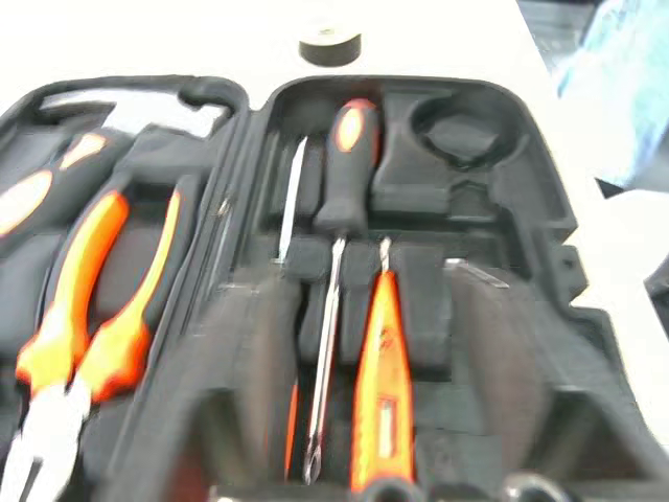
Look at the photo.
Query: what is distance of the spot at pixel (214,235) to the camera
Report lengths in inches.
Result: 6.7
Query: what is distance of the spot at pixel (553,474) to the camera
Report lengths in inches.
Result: 2.8
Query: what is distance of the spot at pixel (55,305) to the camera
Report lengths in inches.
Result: 6.0
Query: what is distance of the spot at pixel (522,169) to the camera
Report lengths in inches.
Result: 7.6
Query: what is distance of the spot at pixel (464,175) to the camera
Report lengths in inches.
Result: 7.8
